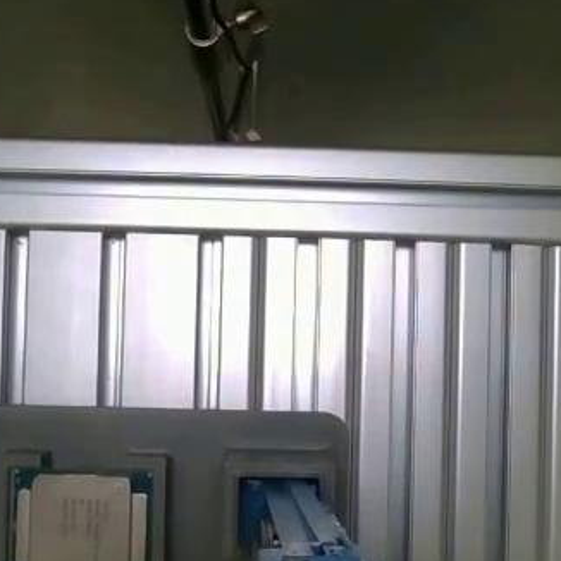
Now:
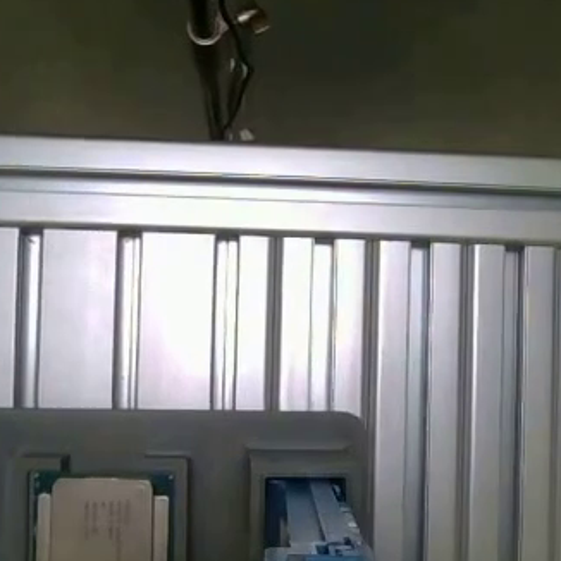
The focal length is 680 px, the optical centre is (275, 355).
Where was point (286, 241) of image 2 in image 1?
[270, 241]
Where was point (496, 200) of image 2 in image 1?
[482, 198]
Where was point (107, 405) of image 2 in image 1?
[92, 403]
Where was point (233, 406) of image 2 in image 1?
[217, 406]
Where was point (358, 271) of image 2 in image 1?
[343, 270]
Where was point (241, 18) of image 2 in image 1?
[240, 18]
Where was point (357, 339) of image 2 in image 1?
[340, 339]
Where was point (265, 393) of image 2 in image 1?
[249, 392]
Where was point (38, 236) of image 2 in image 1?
[25, 238]
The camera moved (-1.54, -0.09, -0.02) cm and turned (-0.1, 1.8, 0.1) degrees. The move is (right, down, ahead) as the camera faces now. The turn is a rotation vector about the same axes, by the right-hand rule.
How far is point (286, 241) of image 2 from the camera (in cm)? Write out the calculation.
Match in image 1: (270, 241)
Lens distortion: small
With the camera's turn undone = (270, 241) rotated by (0.1, -1.8, -0.1) degrees = (248, 240)
Parallax in x = 248 - 286 = -38 px
Pixels from centre = 248 - 275 = -27 px
Depth = (focal length × move right - pixels from centre × move ahead) / parallax = (680 × (-1.54) - (-27) × (-0.02)) / (-38) = (-1047.2 - 0.54) / (-38) = -1047.74 / (-38) = 27.6 cm
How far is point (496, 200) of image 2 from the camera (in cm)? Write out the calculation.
Match in image 1: (482, 198)
Lens distortion: small
With the camera's turn undone = (482, 198) rotated by (0.1, -1.8, -0.1) degrees = (459, 198)
Parallax in x = 459 - 496 = -37 px
Pixels from centre = 459 - 275 = 184 px
Depth = (focal length × move right - pixels from centre × move ahead) / parallax = (680 × (-1.54) - 184 × (-0.02)) / (-37) = (-1047.2 - (-3.68)) / (-37) = -1043.52 / (-37) = 28.2 cm
